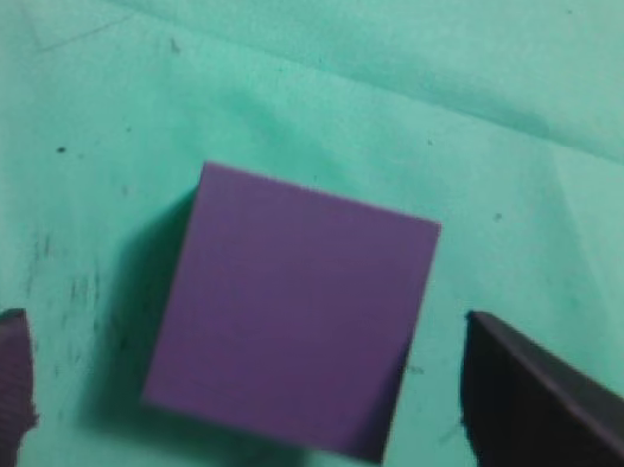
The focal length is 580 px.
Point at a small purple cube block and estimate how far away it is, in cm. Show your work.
Position in the image: (292, 324)
Edge pixels: (259, 435), (323, 193)
Size in pixels = √((323 - 259)² + (435 - 193)²) = 250 px
Real size ≈ 5.7 cm
Distance from the camera = focal length × real size / size in pixels = 580 × 5.7 / 250 = 13.2 cm
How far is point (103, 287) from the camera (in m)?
0.194
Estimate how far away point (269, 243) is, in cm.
13.6
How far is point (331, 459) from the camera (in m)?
0.190
